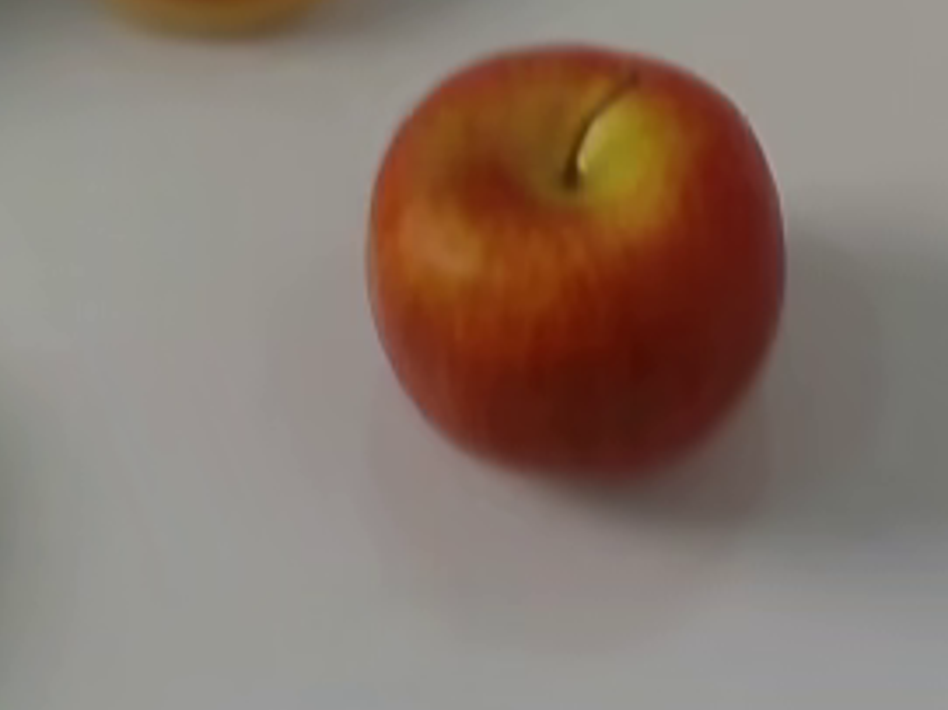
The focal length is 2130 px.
Question: Am I right that the red apple is wider than 0.03 metres?
A: No B: Yes
Answer: B: Yes

Question: For this image, determine the depth of the red apple.
A: 0.365 metres B: 1.532 metres C: 0.747 metres
Answer: A: 0.365 metres

